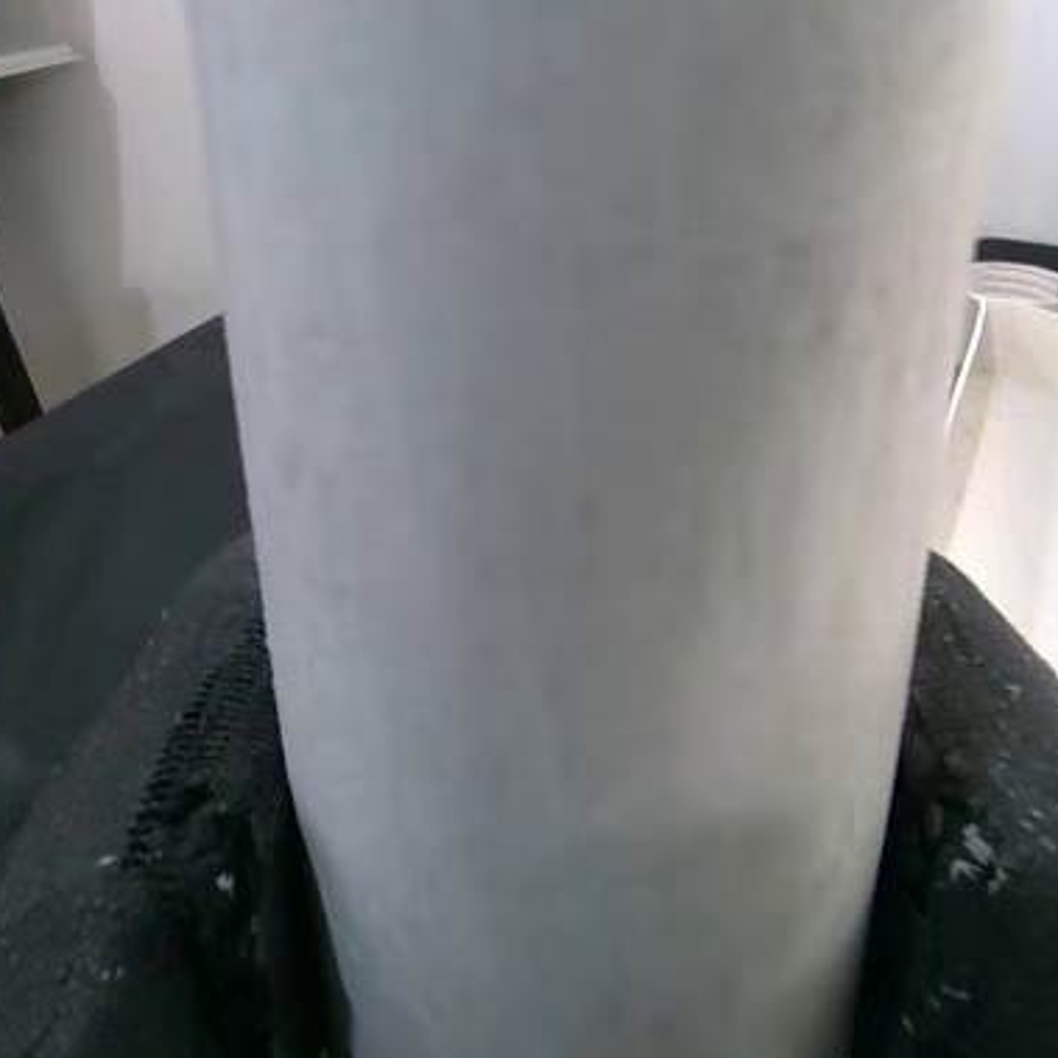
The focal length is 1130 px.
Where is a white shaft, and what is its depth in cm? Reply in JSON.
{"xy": [593, 46], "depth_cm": 4.9}
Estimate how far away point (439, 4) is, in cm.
4.8
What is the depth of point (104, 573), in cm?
33.0
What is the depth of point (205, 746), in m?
0.062
